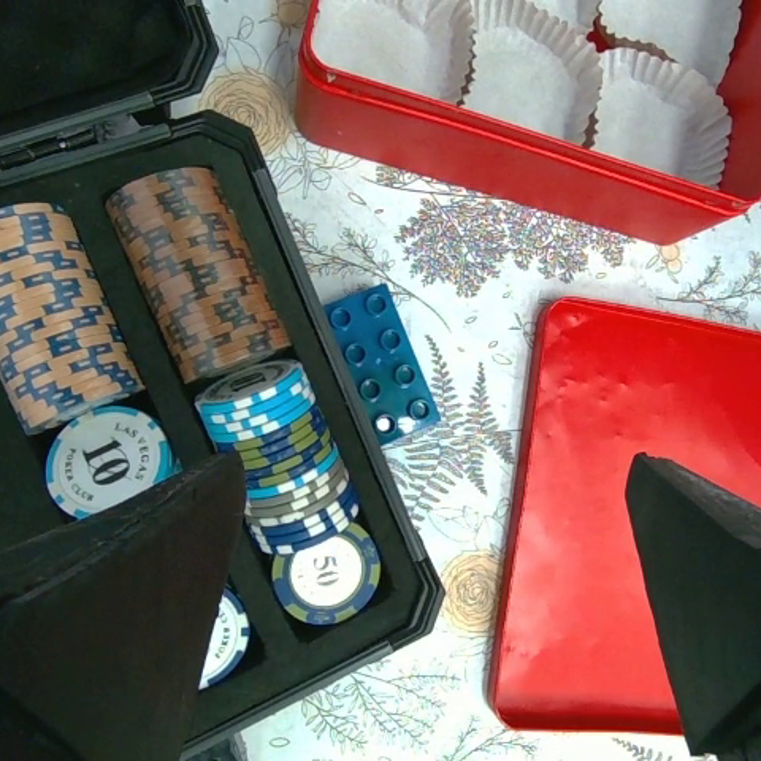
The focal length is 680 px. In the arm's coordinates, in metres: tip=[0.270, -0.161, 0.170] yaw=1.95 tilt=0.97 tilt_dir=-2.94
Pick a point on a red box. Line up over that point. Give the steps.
Red box: pixel (362, 118)
Spot straight below the gripper: (368, 459)
Error right in the image ≈ -0.004 m
Error up in the image ≈ 0.133 m
Image right, in the arm's axes = (cos(yaw), sin(yaw)) = (cos(1.95), sin(1.95)) = (-0.370, 0.929)
Image up, in the arm's axes = (-sin(yaw), cos(yaw)) = (-0.929, -0.370)
Move = error right × image right + error up × image up = -0.004 × (-0.370, 0.929) + 0.133 × (-0.929, -0.370) = (-0.122, -0.053) m
Target = tip + move = (0.270, -0.161) + (-0.122, -0.053) = (0.148, -0.214) m
Distance to move = √((-0.122)² + (-0.053)²) = 0.133 m
Lined up to begin with (within 0.02 m)? 0.133 ≥ 0.02, so no
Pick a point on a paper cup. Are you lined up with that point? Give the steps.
Paper cup: pixel (665, 126)
Spot straight below the gripper: (368, 459)
Error right in the image ≈ 0.152 m
Error up in the image ≈ 0.165 m
Image right, in the arm's axes = (cos(yaw), sin(yaw)) = (cos(1.95), sin(1.95)) = (-0.370, 0.929)
Image up, in the arm's axes = (-sin(yaw), cos(yaw)) = (-0.929, -0.370)
Move = error right × image right + error up × image up = 0.152 × (-0.370, 0.929) + 0.165 × (-0.929, -0.370) = (-0.210, 0.080) m
Target = tip + move = (0.270, -0.161) + (-0.210, 0.080) = (0.060, -0.081) m
Distance to move = √((-0.210)² + 0.080²) = 0.225 m
Lined up (within 0.02 m)? 0.225 ≥ 0.02, so no
